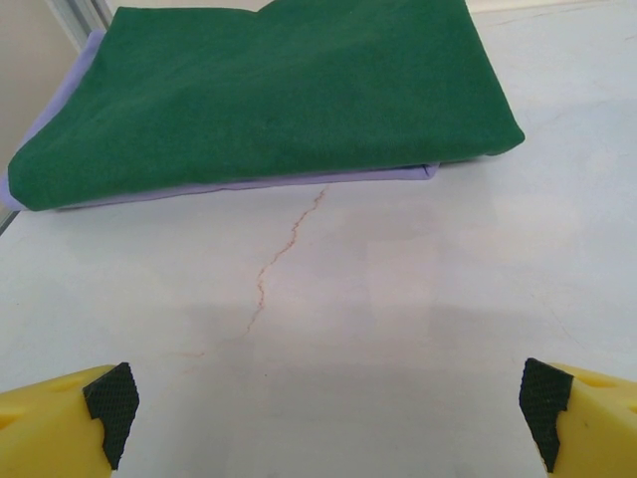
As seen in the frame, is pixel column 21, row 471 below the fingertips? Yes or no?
yes

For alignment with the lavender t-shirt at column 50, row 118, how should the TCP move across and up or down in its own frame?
left 0.188 m, up 0.031 m

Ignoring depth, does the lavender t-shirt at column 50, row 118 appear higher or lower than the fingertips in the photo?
higher

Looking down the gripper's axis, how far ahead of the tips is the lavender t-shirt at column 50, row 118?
0.206 m

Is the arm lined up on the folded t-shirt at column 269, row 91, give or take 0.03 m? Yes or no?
no

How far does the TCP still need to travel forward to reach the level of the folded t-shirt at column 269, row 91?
0.165 m

